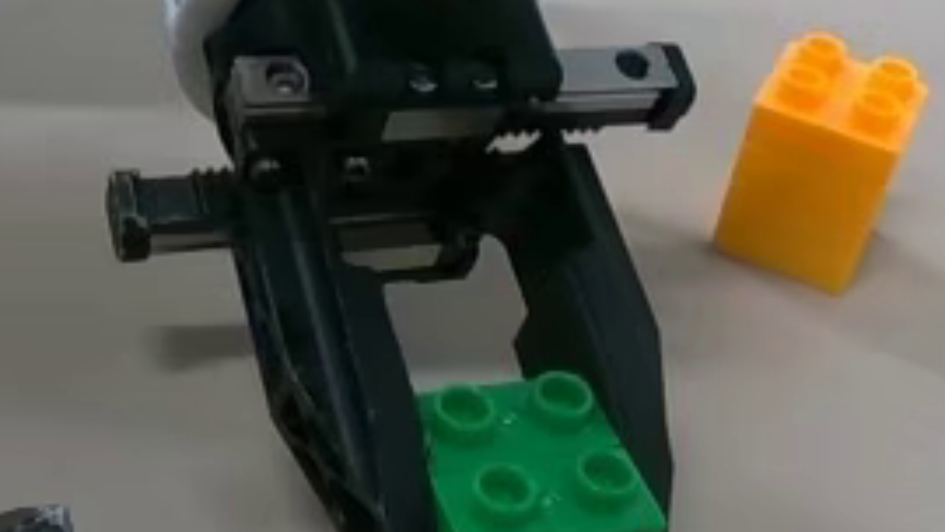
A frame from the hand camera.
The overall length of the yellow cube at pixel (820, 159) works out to 46 millimeters.
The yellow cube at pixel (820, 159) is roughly 30 millimeters across.
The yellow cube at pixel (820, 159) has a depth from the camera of 268 millimeters.
